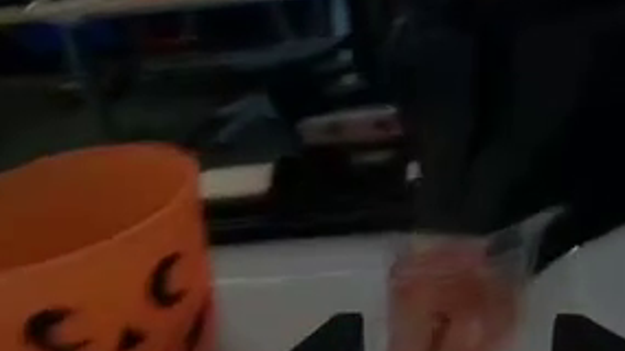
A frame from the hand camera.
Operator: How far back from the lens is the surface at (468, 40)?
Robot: 17.6 centimeters
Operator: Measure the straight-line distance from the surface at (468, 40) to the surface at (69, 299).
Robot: 29.1 centimeters
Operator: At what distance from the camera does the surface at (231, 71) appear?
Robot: 338.7 centimeters
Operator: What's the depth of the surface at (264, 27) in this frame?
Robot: 319.7 centimeters
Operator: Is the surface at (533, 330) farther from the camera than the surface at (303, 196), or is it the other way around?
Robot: the surface at (303, 196)
